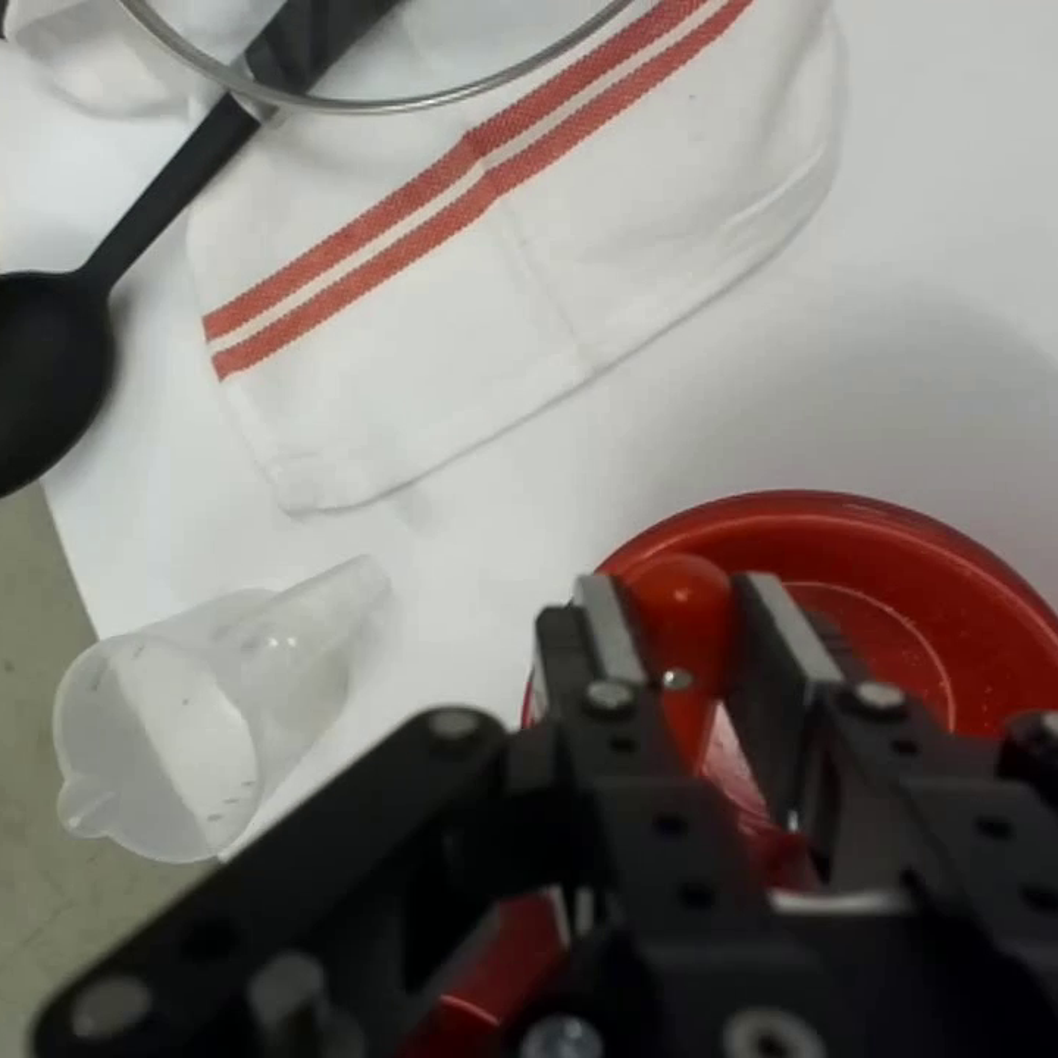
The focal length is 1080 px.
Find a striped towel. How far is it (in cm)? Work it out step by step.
Pixel: (453, 252)
Edge pixels: (209, 345), (838, 146)
Apparent size = √((838 - 209)² + (345 - 146)²) = 660 px
True size ≈ 24.0 cm
Depth = focal length · true size / apparent size = 1080 · 24.0 / 660 = 39.3 cm
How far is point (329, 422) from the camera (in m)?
0.42
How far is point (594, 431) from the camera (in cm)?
38.4
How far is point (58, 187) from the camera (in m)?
0.44
